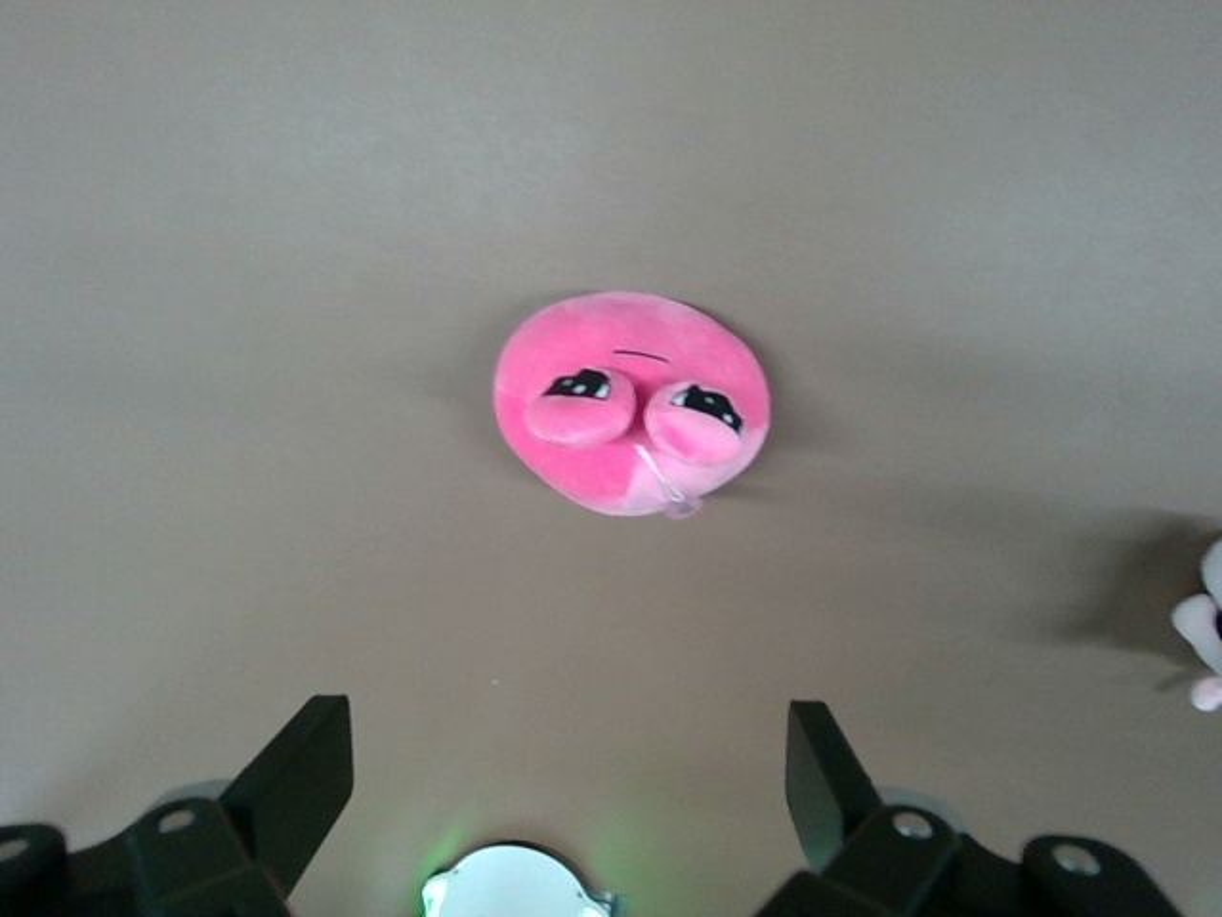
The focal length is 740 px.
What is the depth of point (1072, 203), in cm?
51.8
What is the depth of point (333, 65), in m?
0.545
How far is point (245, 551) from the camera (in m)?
0.659
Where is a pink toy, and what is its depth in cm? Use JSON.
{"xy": [631, 400], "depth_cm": 41.6}
